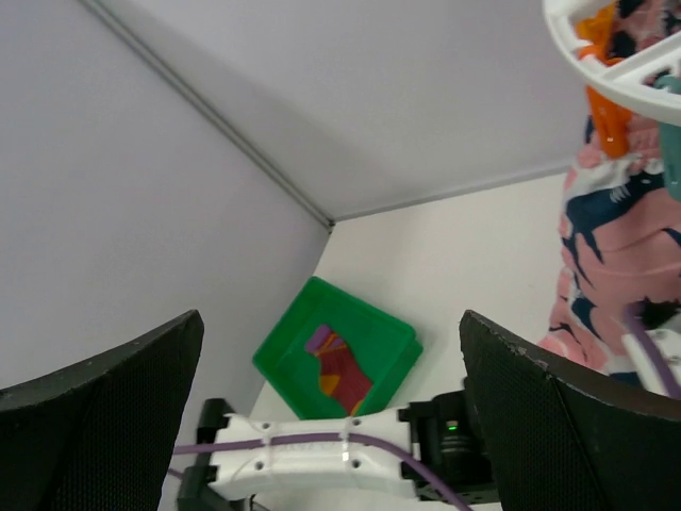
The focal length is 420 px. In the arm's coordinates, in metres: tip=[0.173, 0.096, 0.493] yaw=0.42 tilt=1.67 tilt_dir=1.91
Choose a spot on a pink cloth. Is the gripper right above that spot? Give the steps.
Pink cloth: at (617, 246)
Spot straight below the gripper: below the picture
Gap right in the picture ≈ 0.115 m
Gap up in the picture ≈ 0.139 m
Picture right, in the arm's axes = (cos(yaw), sin(yaw)) = (cos(0.42), sin(0.42)) = (0.913, 0.408)
Picture up, in the arm's axes = (-sin(yaw), cos(yaw)) = (-0.408, 0.913)
Move = gap right × picture right + gap up × picture up = 0.115 × (0.913, 0.408) + 0.139 × (-0.408, 0.913) = (0.048, 0.174) m
Target = tip + move = (0.173, 0.096) + (0.048, 0.174) = (0.221, 0.270) m
Length of the move = √(0.048² + 0.174²) = 0.180 m
Lined up (within 0.02 m)? 0.180 ≥ 0.02, so no
